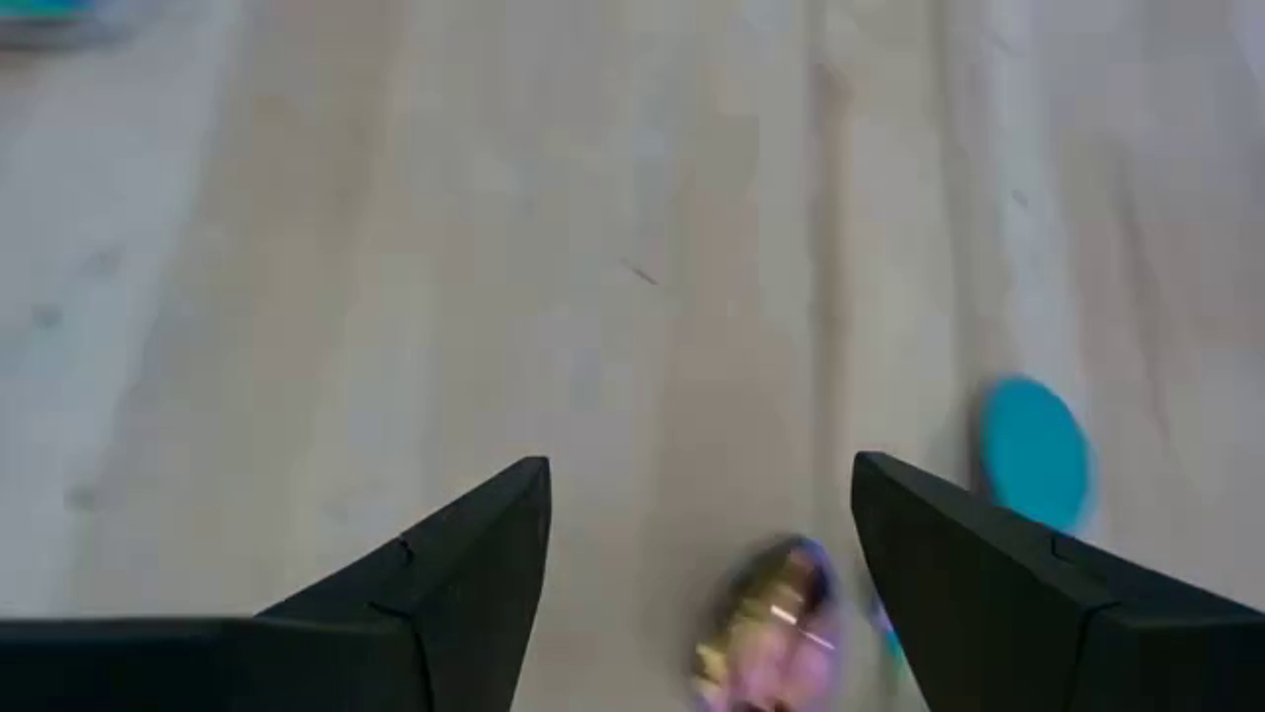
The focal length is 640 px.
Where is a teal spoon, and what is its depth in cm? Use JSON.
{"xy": [1034, 453], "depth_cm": 19.4}
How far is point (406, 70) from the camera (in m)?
0.206
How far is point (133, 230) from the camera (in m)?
0.178
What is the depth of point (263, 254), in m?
0.182
